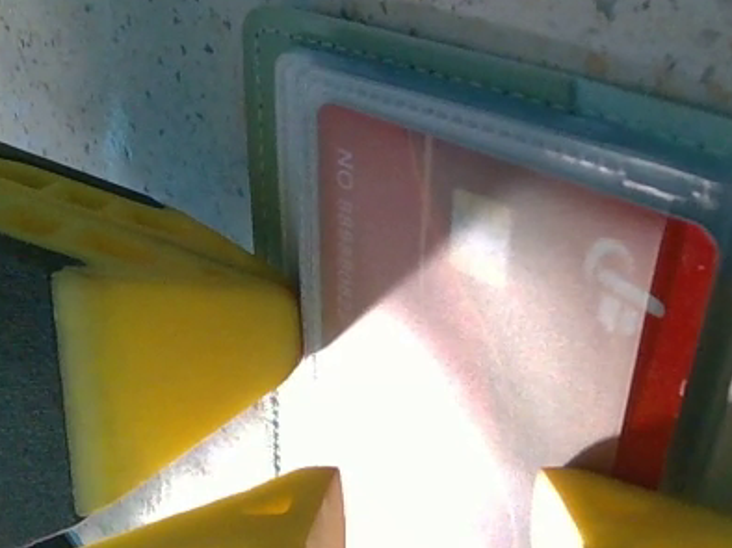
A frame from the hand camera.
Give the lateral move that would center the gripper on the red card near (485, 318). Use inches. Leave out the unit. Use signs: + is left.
-0.2

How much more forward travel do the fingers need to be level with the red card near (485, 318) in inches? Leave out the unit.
0.4

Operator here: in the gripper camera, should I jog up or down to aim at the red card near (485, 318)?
up

